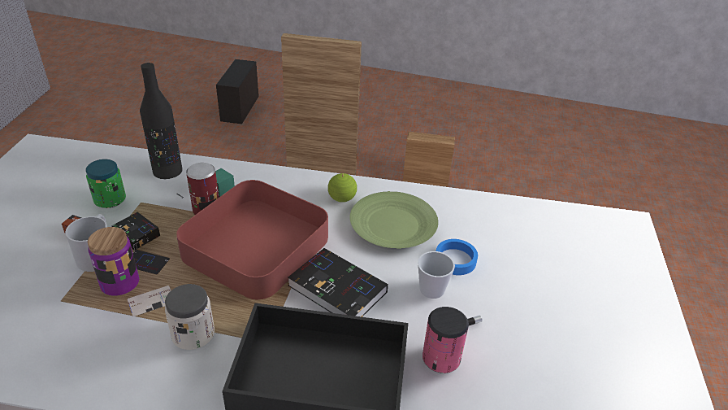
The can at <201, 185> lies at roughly 1.41 m from the camera.
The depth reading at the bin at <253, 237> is 1.42 m.
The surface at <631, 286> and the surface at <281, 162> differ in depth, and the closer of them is the surface at <631, 286>.
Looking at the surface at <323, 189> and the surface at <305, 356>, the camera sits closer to the surface at <305, 356>.
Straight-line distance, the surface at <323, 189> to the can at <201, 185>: 0.32 m.
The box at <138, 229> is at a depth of 1.39 m.
